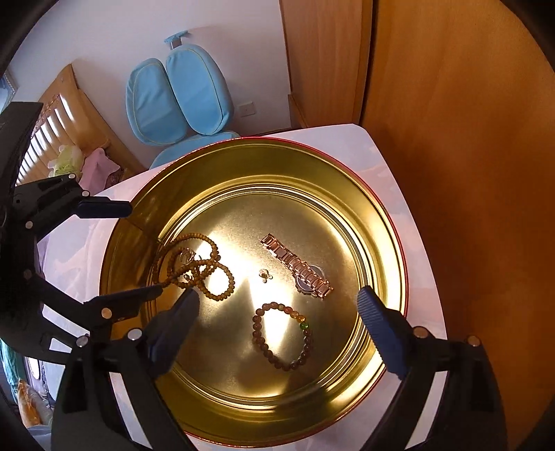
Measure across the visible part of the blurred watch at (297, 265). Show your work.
True span ≈ 7.9 cm
Endpoints: (276, 239), (323, 297)
Span in the image = sqrt((323 - 276)^2 + (297 - 239)^2) = 75 px
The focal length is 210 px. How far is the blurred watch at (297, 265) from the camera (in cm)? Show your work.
Distance = focal length * true span / span in the image = 210 * 7.9 / 75 = 22.1 cm
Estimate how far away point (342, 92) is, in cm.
38.5
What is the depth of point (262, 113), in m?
1.110
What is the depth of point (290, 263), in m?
0.217
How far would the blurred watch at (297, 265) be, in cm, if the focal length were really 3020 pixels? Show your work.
Distance = focal length * true span / span in the image = 3020 * 7.9 / 75 = 318.1 cm
